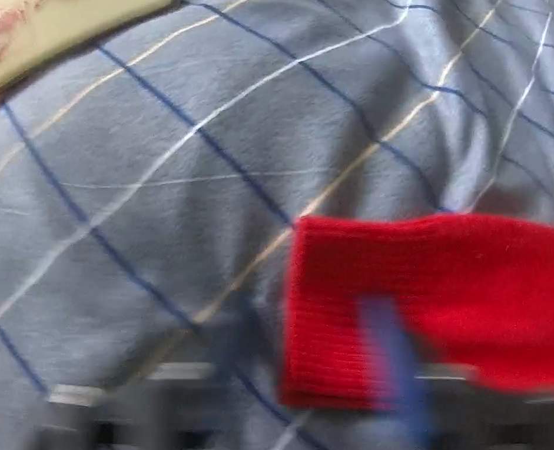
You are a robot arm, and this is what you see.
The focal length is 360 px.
Is a blue checked bed cover in the frame? -> yes
Can you measure the small red knit sweater near (x=492, y=292) to the surface at (x=274, y=132)? In centimetres, please. Number only. If something is missing from the image, reply "n/a". -> 10.5
